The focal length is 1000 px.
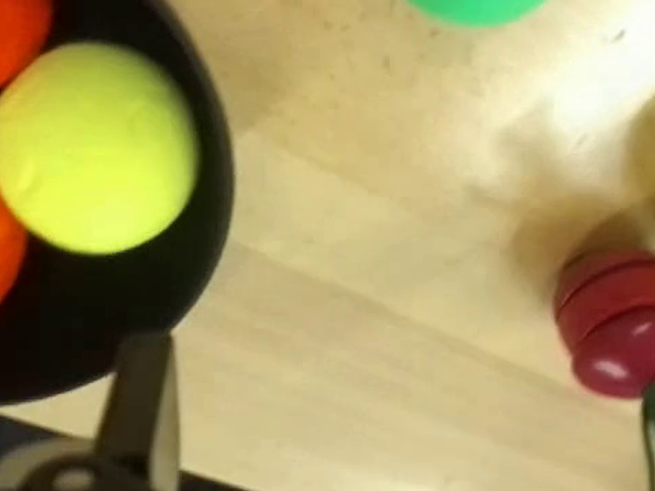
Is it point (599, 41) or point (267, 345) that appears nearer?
point (599, 41)

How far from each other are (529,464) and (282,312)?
16.1cm

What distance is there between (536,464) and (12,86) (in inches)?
12.21

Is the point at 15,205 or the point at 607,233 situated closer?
the point at 15,205

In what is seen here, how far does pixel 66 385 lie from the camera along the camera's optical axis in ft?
1.077

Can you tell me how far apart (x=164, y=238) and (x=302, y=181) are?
63mm

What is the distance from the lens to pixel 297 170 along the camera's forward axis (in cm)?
36.1

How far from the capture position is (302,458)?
45.4 centimetres

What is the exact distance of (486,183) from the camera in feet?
1.233

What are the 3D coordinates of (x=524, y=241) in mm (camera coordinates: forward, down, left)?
(395, -1, -77)

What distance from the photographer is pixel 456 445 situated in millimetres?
463

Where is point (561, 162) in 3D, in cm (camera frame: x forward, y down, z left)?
(37.5, -3.0, -8.6)

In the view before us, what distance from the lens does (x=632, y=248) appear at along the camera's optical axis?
0.401 metres

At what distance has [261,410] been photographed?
432 millimetres

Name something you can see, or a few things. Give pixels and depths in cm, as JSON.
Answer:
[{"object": "black bowl", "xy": [75, 319], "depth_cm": 33.9}]

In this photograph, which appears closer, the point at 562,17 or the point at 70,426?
the point at 562,17

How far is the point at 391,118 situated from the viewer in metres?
0.353

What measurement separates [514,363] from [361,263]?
0.302 feet
